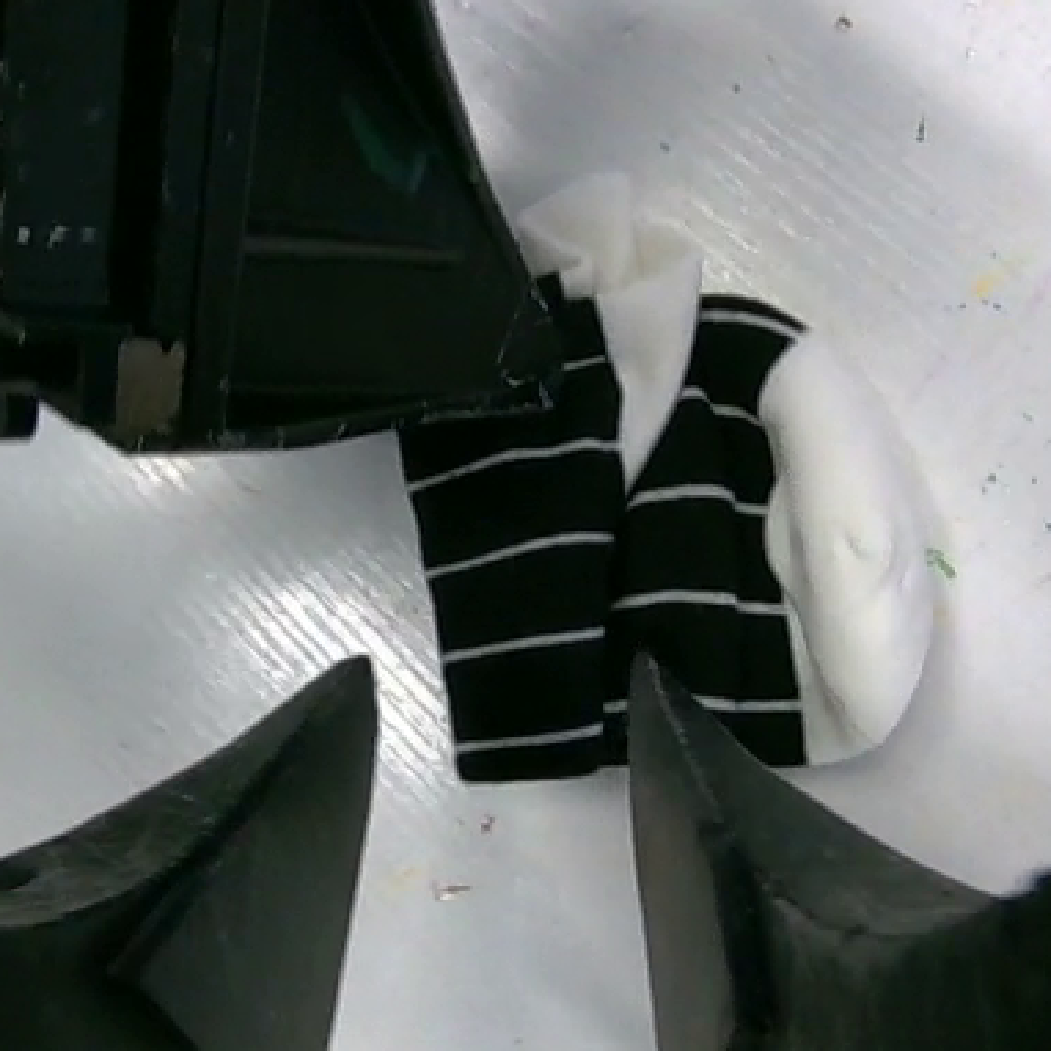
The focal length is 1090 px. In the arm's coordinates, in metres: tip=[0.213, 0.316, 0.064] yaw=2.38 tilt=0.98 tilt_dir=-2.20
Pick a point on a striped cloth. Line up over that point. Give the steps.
Striped cloth: pixel (565, 573)
Going straight down, the gripper lands at: (551, 684)
Offset right in the picture ≈ 0.003 m
Offset up in the picture ≈ 0.019 m
Picture right, in the arm's axes = (cos(yaw), sin(yaw)) = (cos(2.38), sin(2.38)) = (-0.724, 0.690)
Picture up, in the arm's axes = (-sin(yaw), cos(yaw)) = (-0.690, -0.724)
Move = offset right * picture right + offset up * picture up = 0.003 * (-0.724, 0.690) + 0.019 * (-0.690, -0.724) = (-0.015, -0.012) m
New position = tip + move = (0.213, 0.316) + (-0.015, -0.012) = (0.198, 0.304) m
Distance to move = sqrt((-0.015)^2 + (-0.012)^2) = 0.019 m
Lined up to begin with (within 0.02 m)? 0.019 < 0.02, so yes
